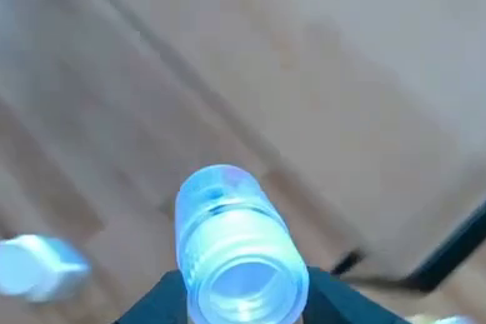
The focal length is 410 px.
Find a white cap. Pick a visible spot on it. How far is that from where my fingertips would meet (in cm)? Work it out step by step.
Where the fingertips would meet: at (246, 287), depth ≈ 10.9 cm
White cap: at (29, 272), depth ≈ 29.4 cm
Forward = object depth - fingertip depth = 29.4 - 10.9 = 18.5 cm
Right of the fingertips ≈ -13.9 cm
Down from the fingertips ≈ 2.1 cm
Distance = sqrt(forward^2 + right^2 + down^2) = sqrt(18.5^2 + (-13.9)^2 + 2.1^2) = 23.2 cm
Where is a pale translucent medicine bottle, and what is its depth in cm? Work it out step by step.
Pixel: (240, 260)
Opposite edges: (179, 267), (291, 242)
Apparent size = sqrt((291 - 179)^2 + (267 - 242)^2) = 115 px
True size ≈ 2.9 cm
Depth = focal length * true size / apparent size = 410 * 2.9 / 115 = 10.3 cm
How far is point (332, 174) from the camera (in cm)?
22.6
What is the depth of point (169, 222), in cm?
37.7
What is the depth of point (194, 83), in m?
0.395
